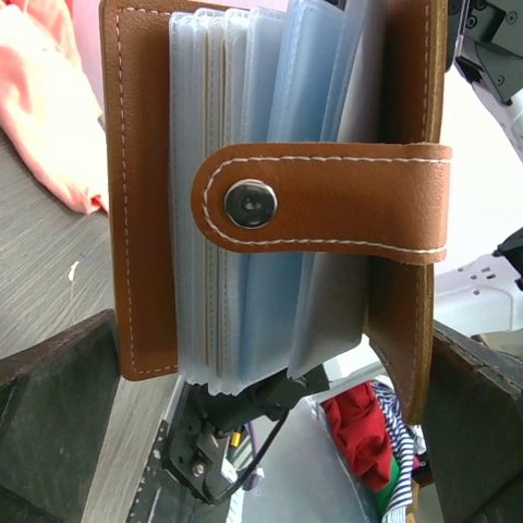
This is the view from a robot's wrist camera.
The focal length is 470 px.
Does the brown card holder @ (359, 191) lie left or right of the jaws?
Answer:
right
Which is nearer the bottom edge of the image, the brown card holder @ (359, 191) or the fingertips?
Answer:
the fingertips
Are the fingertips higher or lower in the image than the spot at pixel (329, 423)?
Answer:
higher
